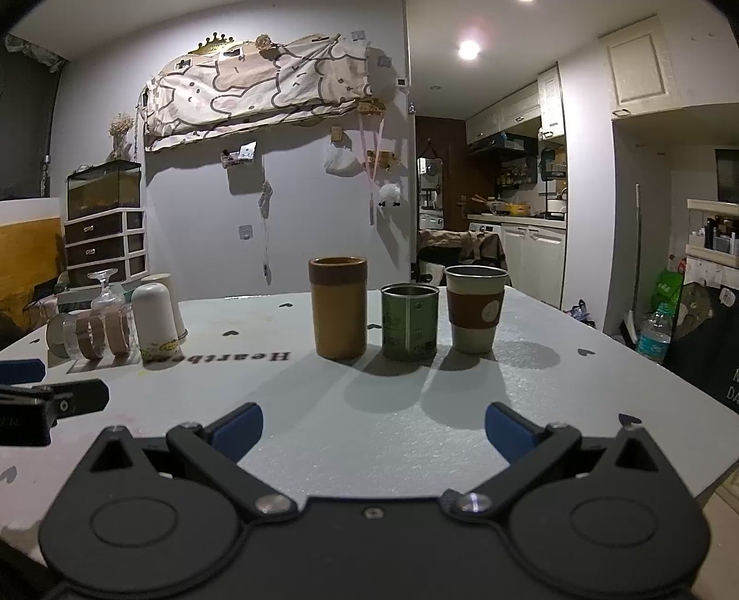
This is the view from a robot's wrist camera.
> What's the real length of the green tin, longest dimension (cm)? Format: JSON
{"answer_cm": 10.6}
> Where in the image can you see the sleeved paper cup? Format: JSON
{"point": [475, 308]}
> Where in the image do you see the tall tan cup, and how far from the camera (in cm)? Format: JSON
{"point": [338, 307], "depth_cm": 41.0}
